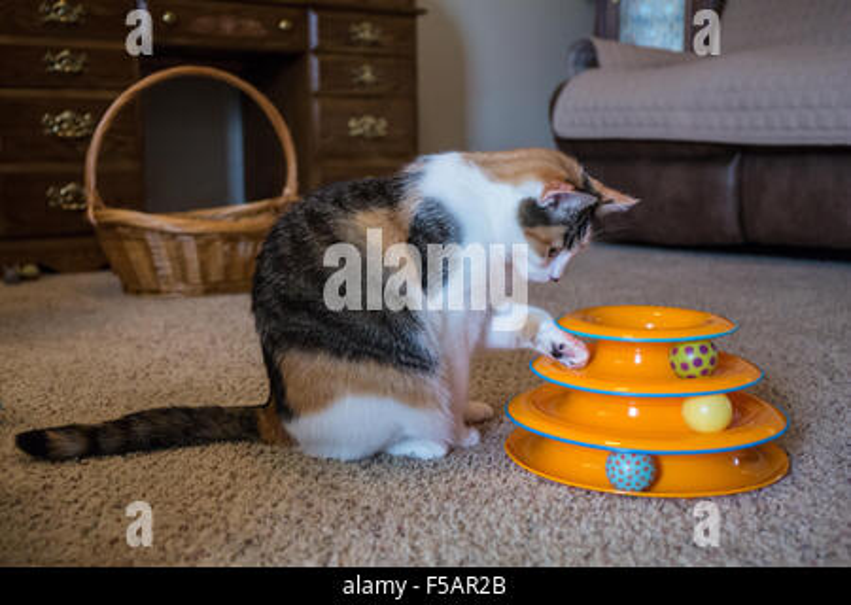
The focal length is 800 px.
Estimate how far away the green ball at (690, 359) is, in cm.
94.1
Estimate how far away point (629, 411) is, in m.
0.93
